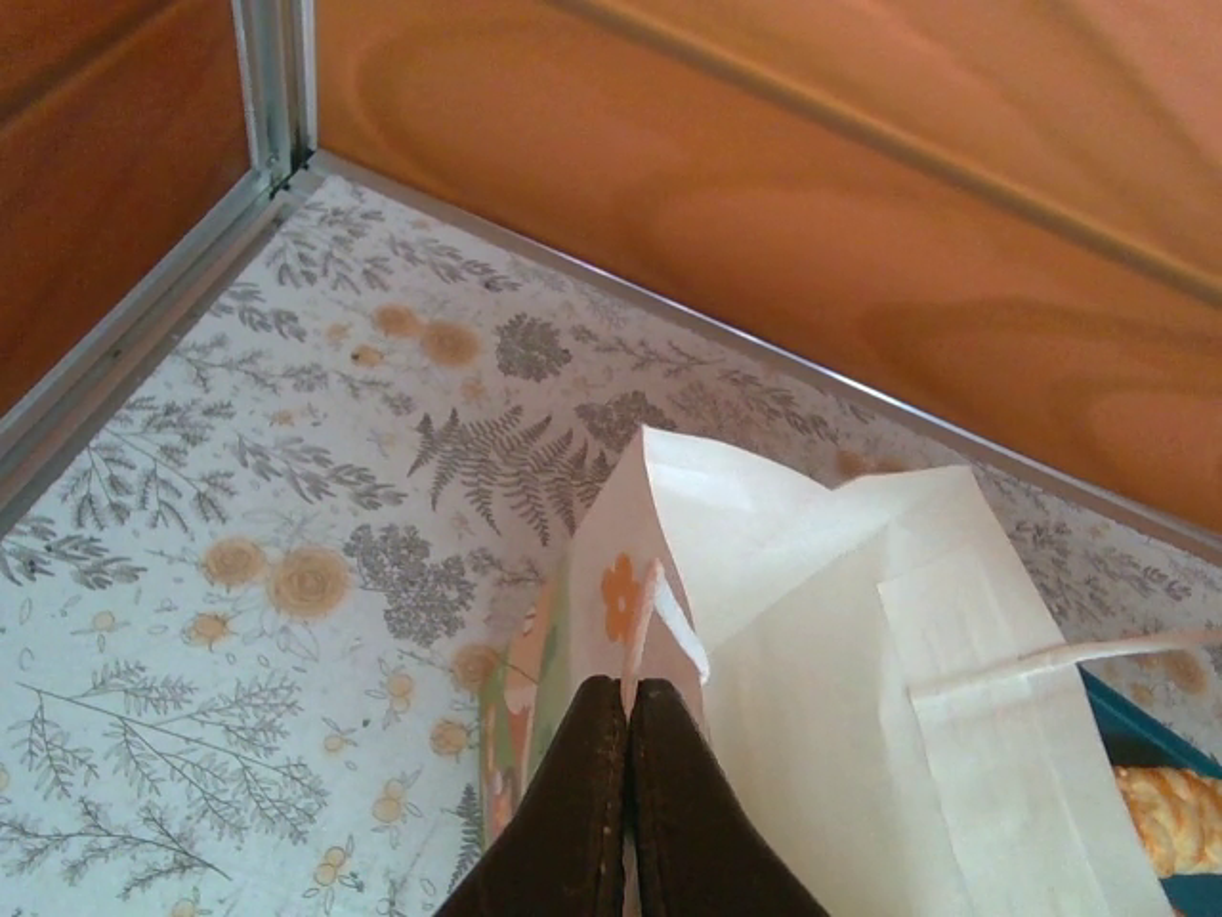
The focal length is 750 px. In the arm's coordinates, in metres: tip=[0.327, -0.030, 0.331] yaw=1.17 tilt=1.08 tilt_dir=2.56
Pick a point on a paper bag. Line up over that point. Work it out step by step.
Paper bag: at (919, 784)
Where the gripper would land: (409, 886)
Gap right in the image ≈ 0.132 m
Gap up in the image ≈ 0.018 m
Image right, in the arm's axes = (cos(yaw), sin(yaw)) = (cos(1.17), sin(1.17)) = (0.390, 0.921)
Image up, in the arm's axes = (-sin(yaw), cos(yaw)) = (-0.921, 0.390)
Move = gap right × image right + gap up × image up = 0.132 × (0.390, 0.921) + 0.018 × (-0.921, 0.390) = (0.035, 0.129) m
New position = tip + move = (0.327, -0.030) + (0.035, 0.129) = (0.362, 0.099) m
Length of the move = √(0.035² + 0.129²) = 0.134 m
Lined up before the move (within 0.02 m)? 0.134 ≥ 0.02, so no
